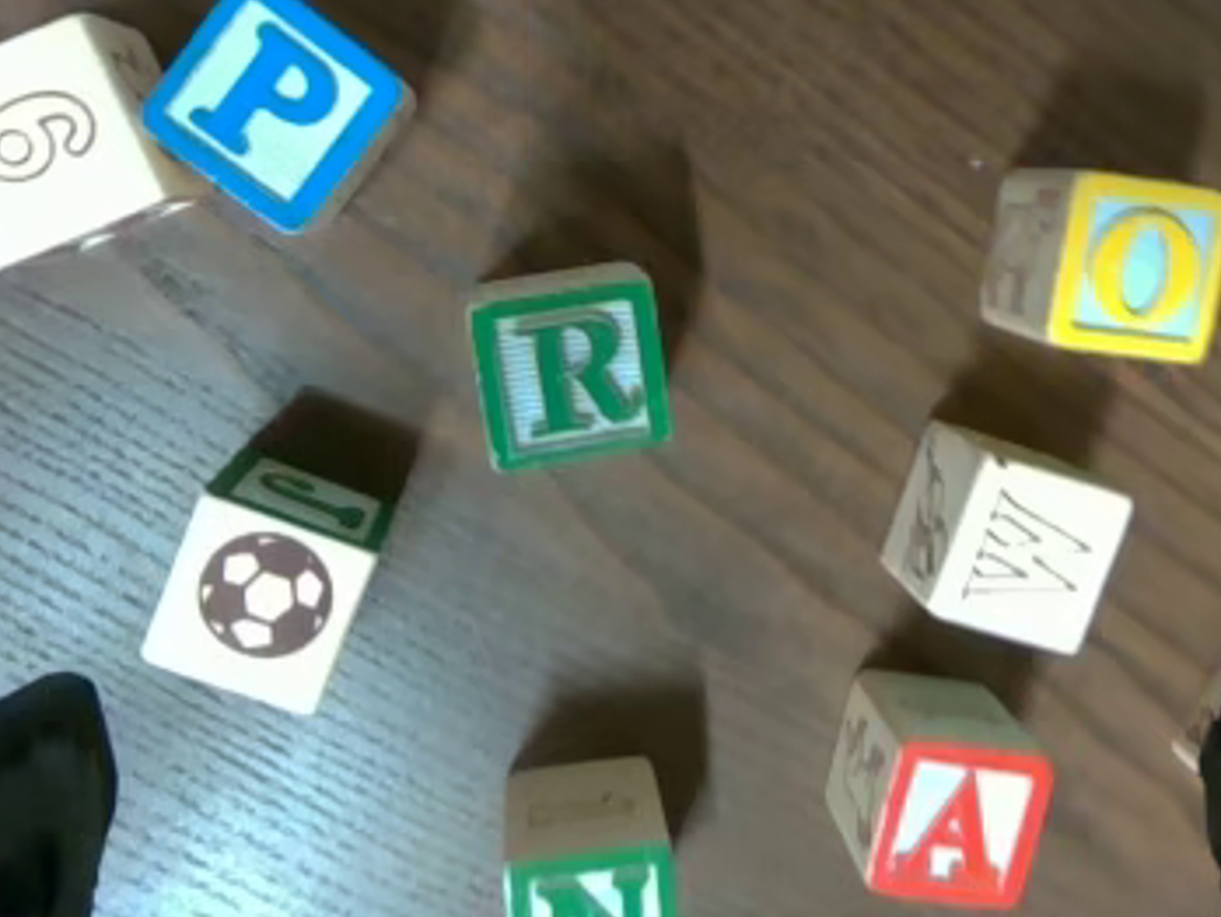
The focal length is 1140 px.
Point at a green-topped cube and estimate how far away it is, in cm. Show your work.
Location: (565, 337)
Endpoints: (481, 381), (664, 352)
Size in pixels = √((664 - 481)² + (381 - 352)²) = 185 px
True size ≈ 3.0 cm
Distance from the camera = focal length × true size / size in pixels = 1140 × 3.0 / 185 = 18.5 cm
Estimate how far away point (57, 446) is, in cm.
20.6
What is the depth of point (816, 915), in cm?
23.7
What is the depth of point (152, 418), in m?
0.207
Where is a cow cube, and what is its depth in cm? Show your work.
Location: (939, 775)
Endpoints: (829, 770), (1045, 813)
Size in pixels = √((1045 - 829)² + (813 - 770)²) = 220 px
True size ≈ 4.2 cm
Distance from the camera = focal length × true size / size in pixels = 1140 × 4.2 / 220 = 21.8 cm
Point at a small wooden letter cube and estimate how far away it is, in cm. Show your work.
Location: (589, 838)
Endpoints: (509, 866), (673, 866)
Size in pixels = 673 - 509 = 164 px
True size ≈ 2.9 cm
Distance from the camera = focal length × true size / size in pixels = 1140 × 2.9 / 164 = 20.2 cm
